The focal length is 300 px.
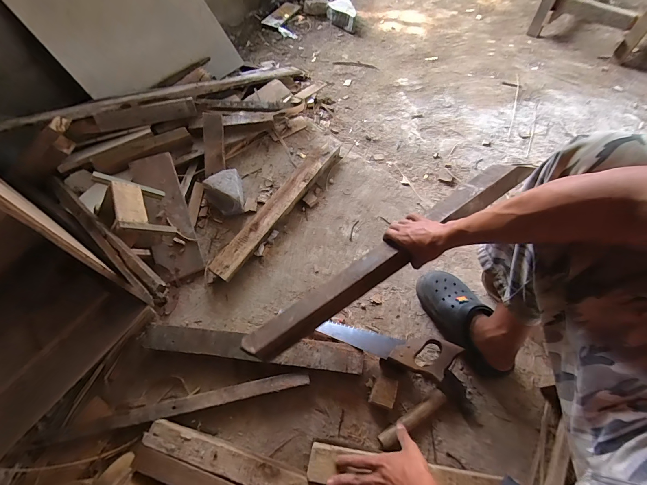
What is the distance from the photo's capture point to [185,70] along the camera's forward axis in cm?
115.8

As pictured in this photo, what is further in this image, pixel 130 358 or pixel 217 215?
pixel 217 215

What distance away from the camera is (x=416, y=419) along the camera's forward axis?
614 millimetres

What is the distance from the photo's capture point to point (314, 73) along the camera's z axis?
53.65 inches

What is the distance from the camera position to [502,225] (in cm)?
42.0

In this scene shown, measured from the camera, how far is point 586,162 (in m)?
0.372

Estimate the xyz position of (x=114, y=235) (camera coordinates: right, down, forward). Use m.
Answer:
(-0.481, -0.015, 0.688)

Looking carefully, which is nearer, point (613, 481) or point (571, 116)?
point (613, 481)

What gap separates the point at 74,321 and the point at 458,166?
123.3 cm

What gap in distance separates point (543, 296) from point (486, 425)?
0.364 metres

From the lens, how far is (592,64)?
1.493 m

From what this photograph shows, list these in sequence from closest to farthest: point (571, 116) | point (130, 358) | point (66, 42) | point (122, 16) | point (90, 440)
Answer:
point (90, 440) → point (130, 358) → point (66, 42) → point (122, 16) → point (571, 116)

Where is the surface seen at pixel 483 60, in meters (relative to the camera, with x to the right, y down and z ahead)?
(0.804, -0.914, 1.503)

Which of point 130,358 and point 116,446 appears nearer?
point 116,446

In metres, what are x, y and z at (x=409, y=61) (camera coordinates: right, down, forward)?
(0.423, -0.888, 1.470)

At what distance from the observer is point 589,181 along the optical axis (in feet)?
1.068

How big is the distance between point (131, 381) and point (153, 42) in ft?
4.103

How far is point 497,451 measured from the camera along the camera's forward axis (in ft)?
1.992

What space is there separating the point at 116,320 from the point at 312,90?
106.7 centimetres

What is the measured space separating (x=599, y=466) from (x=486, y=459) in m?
0.309

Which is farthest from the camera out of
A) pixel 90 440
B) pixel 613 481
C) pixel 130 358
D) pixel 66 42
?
pixel 66 42

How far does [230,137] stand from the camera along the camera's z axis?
1037 mm

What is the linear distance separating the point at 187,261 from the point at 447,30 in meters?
1.844
